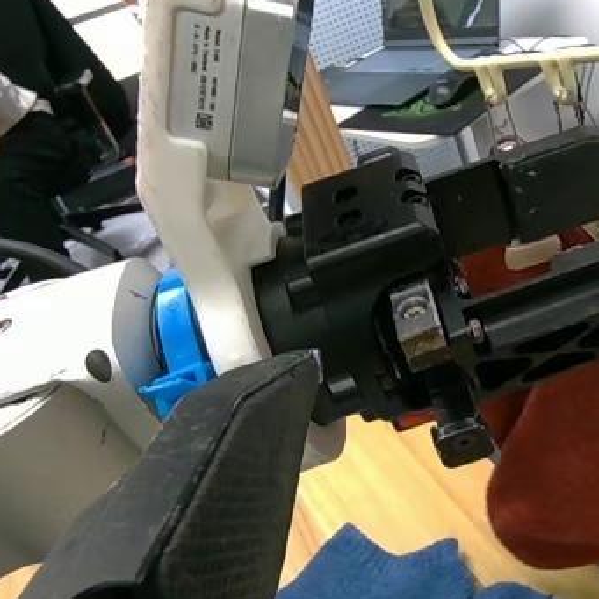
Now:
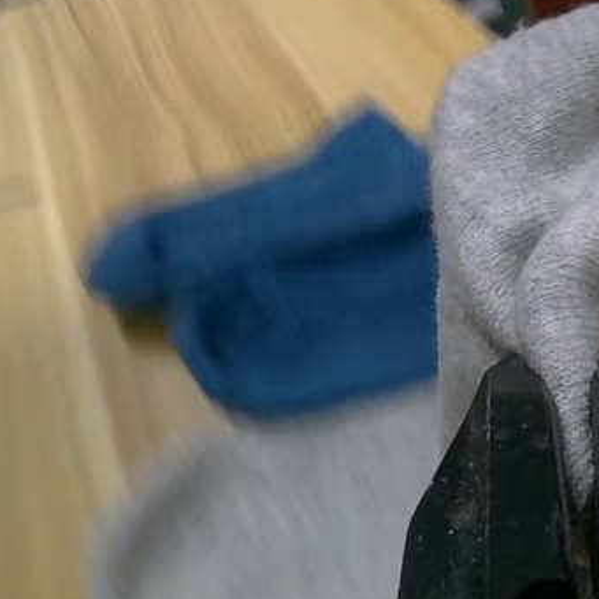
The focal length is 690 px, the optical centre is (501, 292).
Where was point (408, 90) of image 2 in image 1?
[384, 494]
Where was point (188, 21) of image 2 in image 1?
hidden
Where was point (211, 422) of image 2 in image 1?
out of view
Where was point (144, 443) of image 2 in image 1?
out of view
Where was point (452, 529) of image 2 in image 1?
on the gripper
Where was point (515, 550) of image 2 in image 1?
on the gripper
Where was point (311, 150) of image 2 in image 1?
[302, 579]
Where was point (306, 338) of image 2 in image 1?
out of view
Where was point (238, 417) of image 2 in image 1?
out of view
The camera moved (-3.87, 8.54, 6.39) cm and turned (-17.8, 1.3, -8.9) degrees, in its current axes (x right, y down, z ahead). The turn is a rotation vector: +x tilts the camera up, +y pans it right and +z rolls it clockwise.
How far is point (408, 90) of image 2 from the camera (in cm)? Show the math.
Same point in image 1: (384, 494)
Lens distortion: small
With the camera's turn undone = (384, 494) rotated by (17.8, -1.3, 8.9) degrees = (360, 255)
Parallax in y = 255 − 90 = 165 px
Pixels from centre = 255 − 292 = -37 px
Depth = (focal length × move down − pixels from centre × move ahead) / parallax = (690 × 8.54 − (-37) × 6.39) / 165 = (5892.6 − (-236.43)) / 165 = 6129.03 / 165 = 37.1 cm
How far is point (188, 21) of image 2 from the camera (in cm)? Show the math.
Same point in image 1: hidden, so can't triangulate
Depth ≈ 44.1 cm
